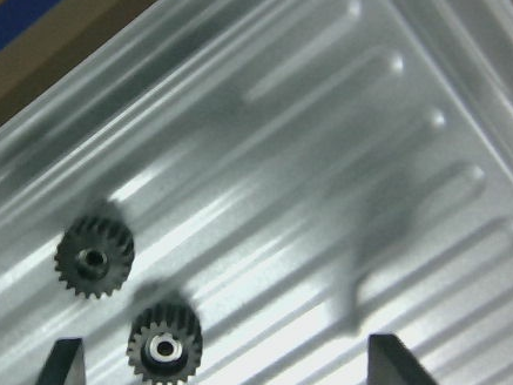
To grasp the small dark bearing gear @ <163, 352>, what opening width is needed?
I'd estimate 2.1 centimetres.
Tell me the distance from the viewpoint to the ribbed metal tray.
About 15.4 centimetres.
